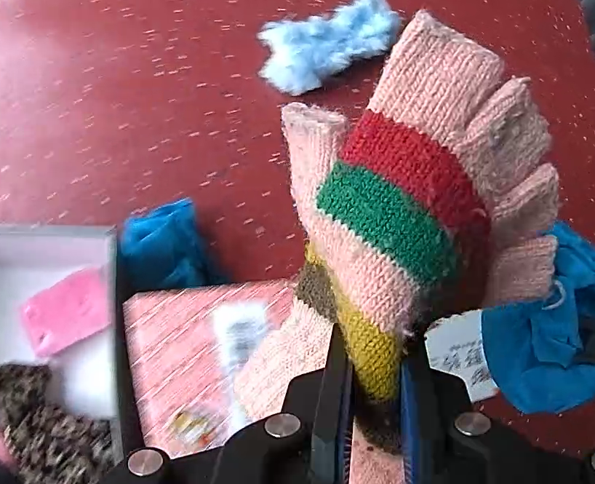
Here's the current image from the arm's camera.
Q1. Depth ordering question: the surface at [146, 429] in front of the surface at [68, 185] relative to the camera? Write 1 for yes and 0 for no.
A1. 1

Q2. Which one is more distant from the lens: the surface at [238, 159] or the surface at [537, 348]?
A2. the surface at [238, 159]

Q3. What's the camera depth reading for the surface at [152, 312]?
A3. 175 millimeters

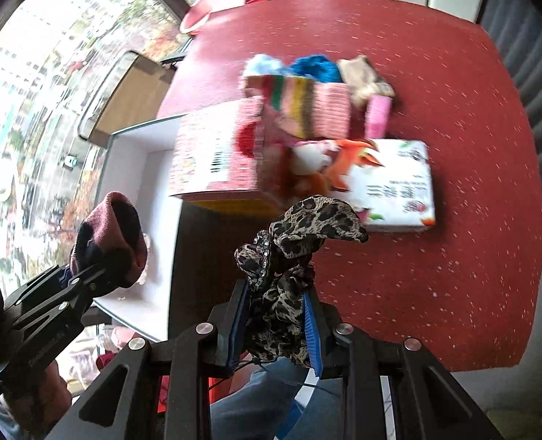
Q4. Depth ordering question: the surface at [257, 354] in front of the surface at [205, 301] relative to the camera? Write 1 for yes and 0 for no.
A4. 1

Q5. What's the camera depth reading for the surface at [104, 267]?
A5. 124 millimeters

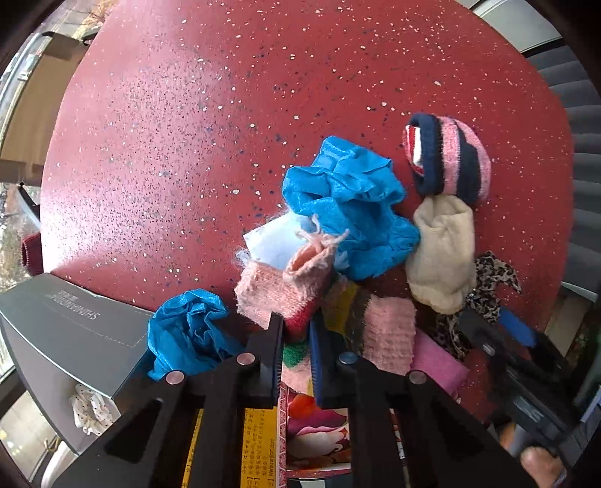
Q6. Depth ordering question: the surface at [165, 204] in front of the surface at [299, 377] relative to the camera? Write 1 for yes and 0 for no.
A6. 0

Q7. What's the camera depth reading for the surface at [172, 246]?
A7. 150 millimeters

